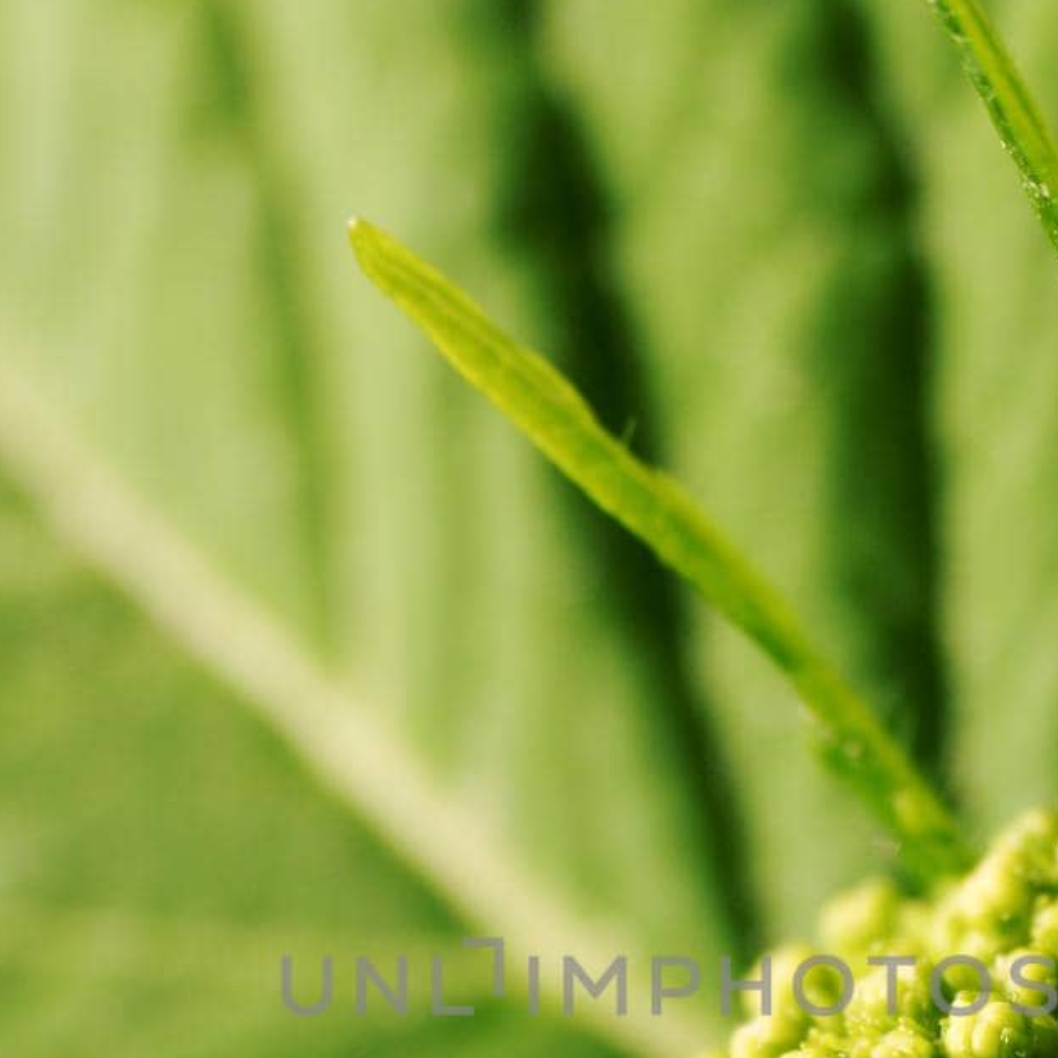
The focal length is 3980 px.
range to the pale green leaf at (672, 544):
10 centimeters.
